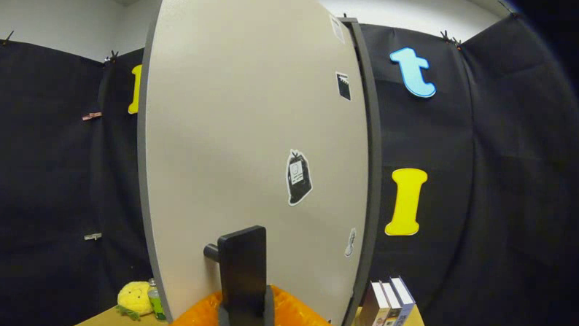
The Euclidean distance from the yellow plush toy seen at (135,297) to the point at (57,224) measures 503 mm.
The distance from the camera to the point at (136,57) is 895 mm.
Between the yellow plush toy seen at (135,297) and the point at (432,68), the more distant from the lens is the point at (432,68).
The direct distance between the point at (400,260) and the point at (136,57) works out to 1581 mm.
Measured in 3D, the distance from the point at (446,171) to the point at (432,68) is 485 mm.
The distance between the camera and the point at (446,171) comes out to 804 mm.
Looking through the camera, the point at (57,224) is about 594 mm away.
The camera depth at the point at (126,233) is 854 mm.
